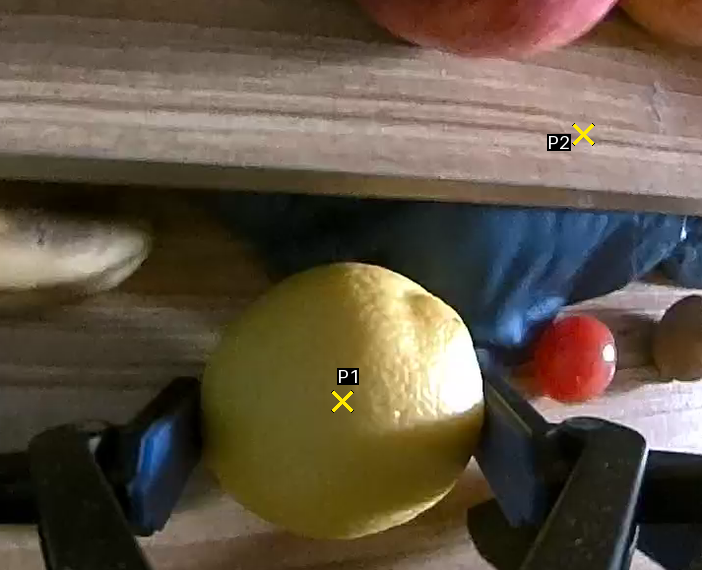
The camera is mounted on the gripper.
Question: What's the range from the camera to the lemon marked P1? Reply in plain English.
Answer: I'd estimate 121 millimetres.

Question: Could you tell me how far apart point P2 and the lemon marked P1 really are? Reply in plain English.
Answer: approx 79 millimetres

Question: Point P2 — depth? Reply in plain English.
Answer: Roughly 151 millimetres.

